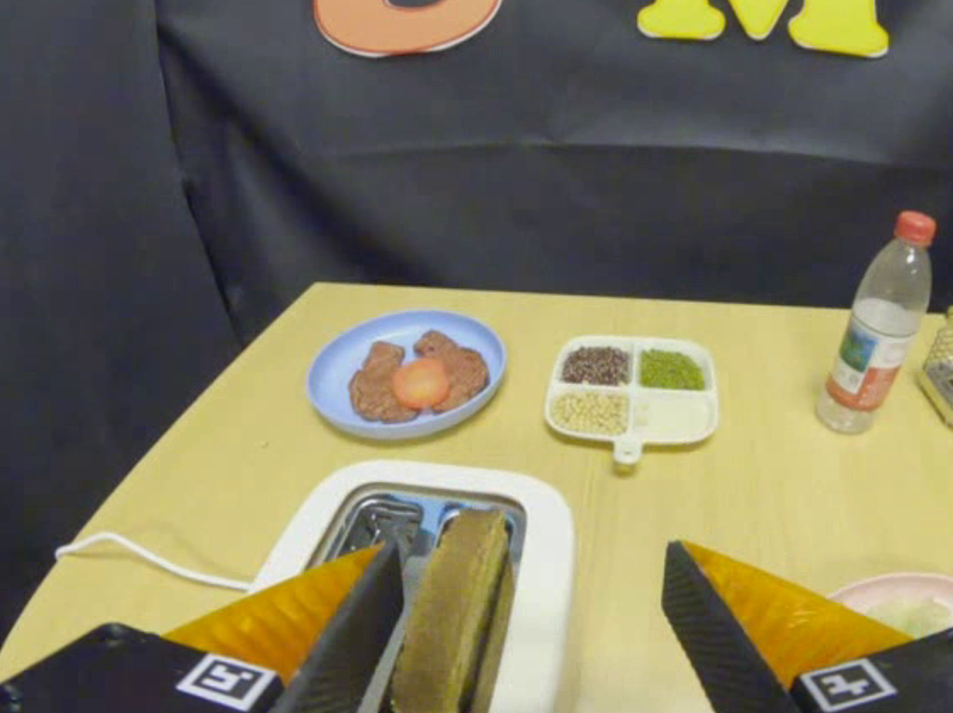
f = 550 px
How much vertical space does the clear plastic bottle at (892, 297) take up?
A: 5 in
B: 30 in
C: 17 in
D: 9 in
D
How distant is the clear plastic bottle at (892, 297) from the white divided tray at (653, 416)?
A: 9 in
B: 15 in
A
